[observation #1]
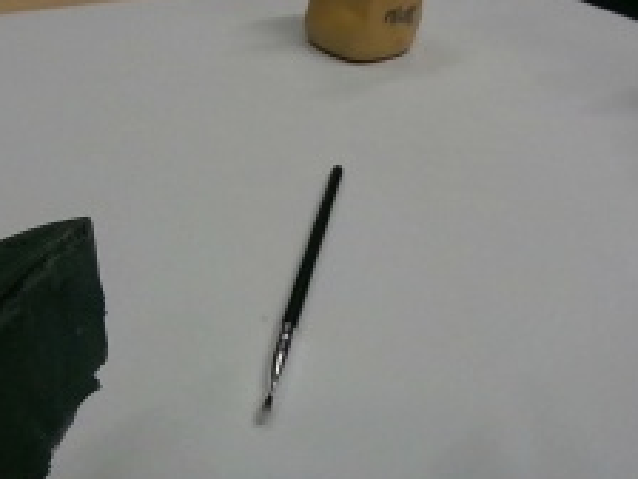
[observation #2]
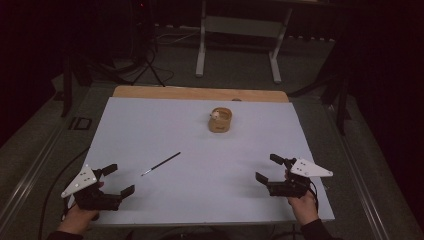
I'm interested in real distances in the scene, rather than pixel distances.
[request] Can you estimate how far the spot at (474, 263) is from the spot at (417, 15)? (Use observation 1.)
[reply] 24.6 centimetres.
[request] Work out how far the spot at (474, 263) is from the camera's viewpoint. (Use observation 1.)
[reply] 25.9 centimetres.
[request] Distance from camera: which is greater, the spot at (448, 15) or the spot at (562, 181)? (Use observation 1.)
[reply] The spot at (448, 15).
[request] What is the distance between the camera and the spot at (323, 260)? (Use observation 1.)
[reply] 24.8 centimetres.
